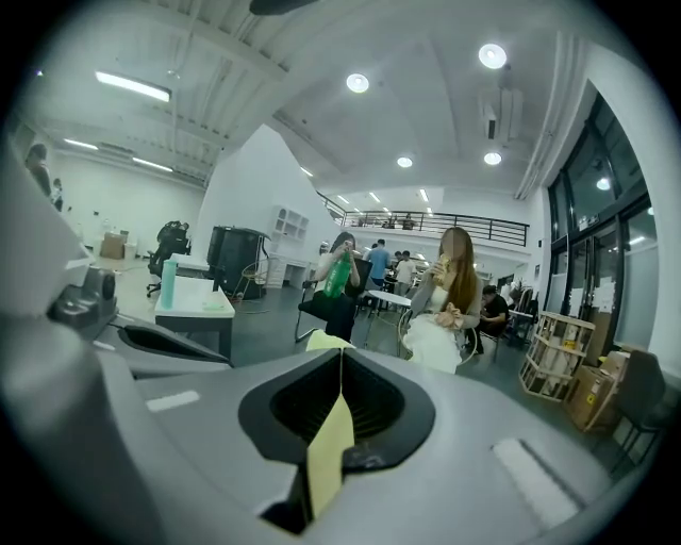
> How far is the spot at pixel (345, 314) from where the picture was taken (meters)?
It's roughly 1.157 m from the lens.
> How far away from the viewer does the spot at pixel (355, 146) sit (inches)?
I'd say 206.7 in.
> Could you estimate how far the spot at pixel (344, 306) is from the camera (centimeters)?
Depth: 117.5 cm.
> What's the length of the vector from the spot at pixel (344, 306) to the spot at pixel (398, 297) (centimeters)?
I'd say 73.0 cm.
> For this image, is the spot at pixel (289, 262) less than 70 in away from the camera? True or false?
False.
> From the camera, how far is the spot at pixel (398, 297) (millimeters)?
Its depth is about 1626 mm.
